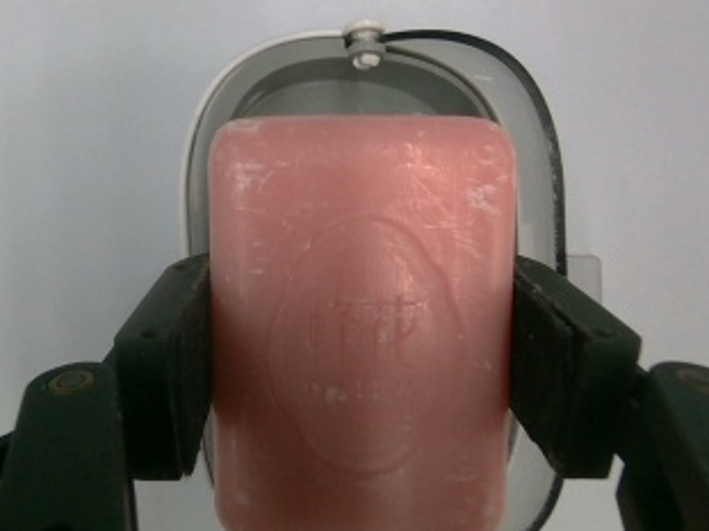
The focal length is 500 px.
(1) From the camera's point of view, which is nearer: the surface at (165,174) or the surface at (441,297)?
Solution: The surface at (441,297).
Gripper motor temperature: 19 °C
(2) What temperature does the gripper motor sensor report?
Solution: 19 °C
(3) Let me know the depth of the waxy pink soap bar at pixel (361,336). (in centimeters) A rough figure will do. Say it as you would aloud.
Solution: Seven centimetres.
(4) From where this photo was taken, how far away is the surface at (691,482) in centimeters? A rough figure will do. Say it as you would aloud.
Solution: Five centimetres.
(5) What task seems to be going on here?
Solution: Moving soap into or out of a container.
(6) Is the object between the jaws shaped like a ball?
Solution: No, it's a rounded rectangle.
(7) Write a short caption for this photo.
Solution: Two dark gripper jaws hold a pink bar of soap over a grey, rounded container.
